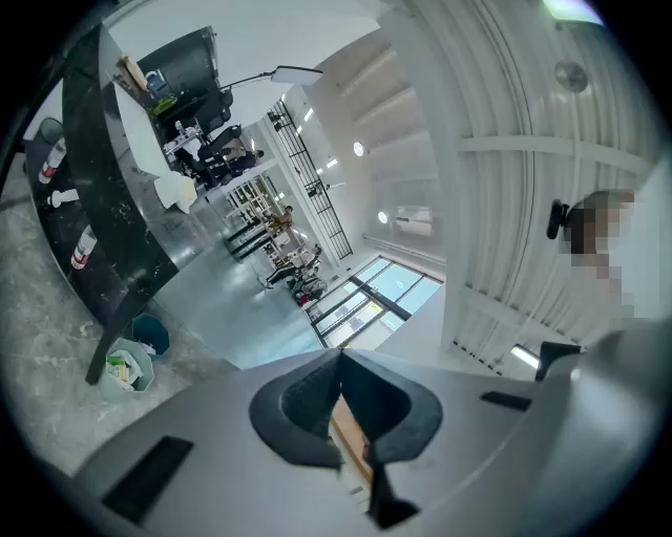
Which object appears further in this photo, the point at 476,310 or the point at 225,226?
the point at 225,226

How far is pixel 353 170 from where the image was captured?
6.327m

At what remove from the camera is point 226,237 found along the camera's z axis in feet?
9.237

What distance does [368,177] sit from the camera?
6662 millimetres

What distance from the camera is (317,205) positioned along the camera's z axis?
21.334ft

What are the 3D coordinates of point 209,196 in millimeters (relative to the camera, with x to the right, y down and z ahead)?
(-2894, -1637, 2765)

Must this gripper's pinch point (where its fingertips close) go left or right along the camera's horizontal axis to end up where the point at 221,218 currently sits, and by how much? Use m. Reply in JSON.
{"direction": "left", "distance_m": 2.665}

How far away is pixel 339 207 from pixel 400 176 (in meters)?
2.934

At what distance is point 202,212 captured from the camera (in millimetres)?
2080

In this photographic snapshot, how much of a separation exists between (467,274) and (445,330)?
1.553m

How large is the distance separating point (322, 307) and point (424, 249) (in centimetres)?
482.3

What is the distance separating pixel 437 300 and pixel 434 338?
1.287 m

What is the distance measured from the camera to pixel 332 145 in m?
5.572

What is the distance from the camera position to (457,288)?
2159mm

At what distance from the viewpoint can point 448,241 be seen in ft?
5.784

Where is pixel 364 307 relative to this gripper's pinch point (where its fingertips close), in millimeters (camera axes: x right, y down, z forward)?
(968, 1385, 5634)

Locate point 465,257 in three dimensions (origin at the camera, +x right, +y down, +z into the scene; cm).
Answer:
(175.5, -16.6, 183.7)

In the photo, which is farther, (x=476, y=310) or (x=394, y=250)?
(x=394, y=250)

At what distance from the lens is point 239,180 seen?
4675mm

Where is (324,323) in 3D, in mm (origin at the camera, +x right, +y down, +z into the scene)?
(-507, 2010, 5643)

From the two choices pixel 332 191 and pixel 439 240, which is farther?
pixel 332 191

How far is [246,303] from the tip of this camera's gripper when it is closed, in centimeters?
262.0

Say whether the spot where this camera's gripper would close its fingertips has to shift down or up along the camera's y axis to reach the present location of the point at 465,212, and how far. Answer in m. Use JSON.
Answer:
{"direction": "up", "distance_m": 0.701}

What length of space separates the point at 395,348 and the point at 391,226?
537.3 cm

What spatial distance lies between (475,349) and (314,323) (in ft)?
16.326

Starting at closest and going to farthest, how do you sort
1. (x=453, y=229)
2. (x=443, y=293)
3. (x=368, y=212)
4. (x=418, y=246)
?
(x=453, y=229), (x=443, y=293), (x=418, y=246), (x=368, y=212)

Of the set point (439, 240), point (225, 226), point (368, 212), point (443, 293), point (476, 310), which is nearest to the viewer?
point (476, 310)
